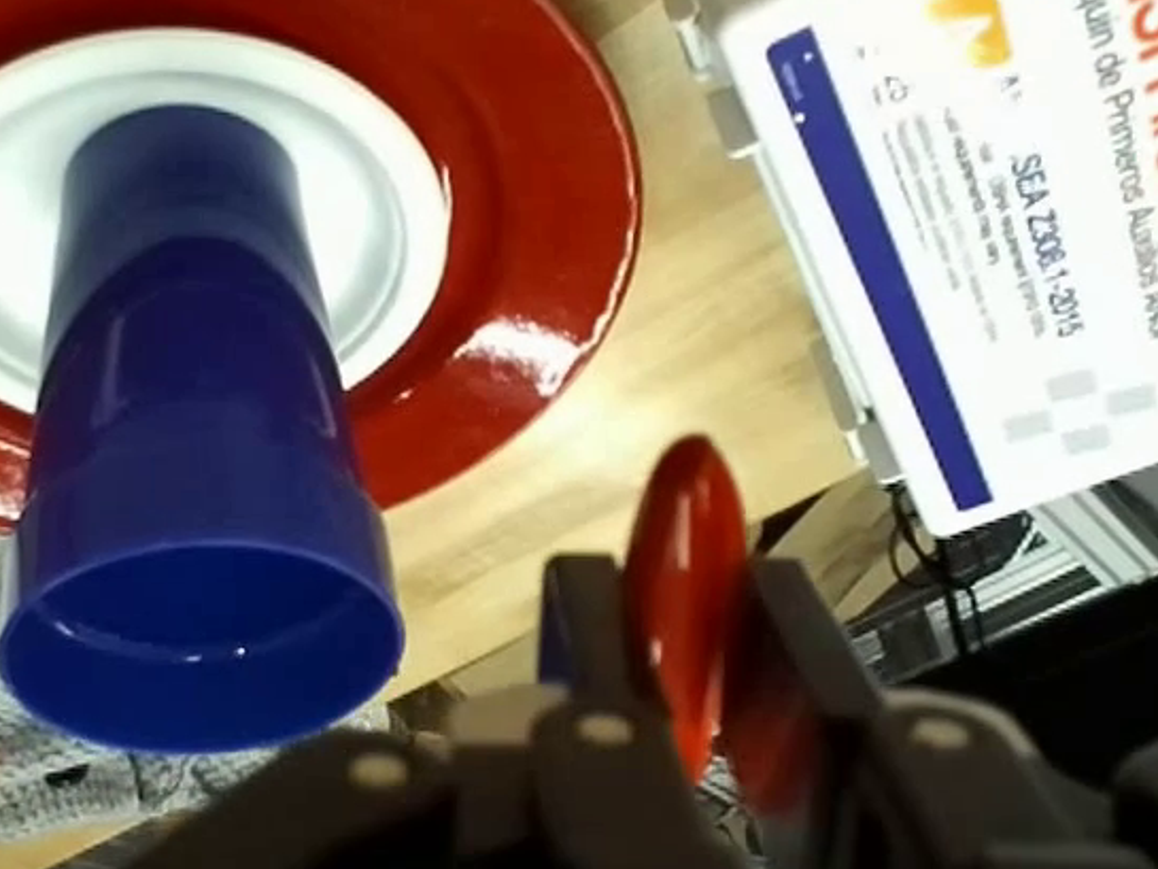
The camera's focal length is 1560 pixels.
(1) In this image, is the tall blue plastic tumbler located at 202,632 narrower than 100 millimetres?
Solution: Yes.
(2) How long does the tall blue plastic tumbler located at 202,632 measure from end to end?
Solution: My estimate is 15.8 centimetres.
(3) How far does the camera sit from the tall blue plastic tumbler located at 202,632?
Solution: I'd estimate 38.4 centimetres.
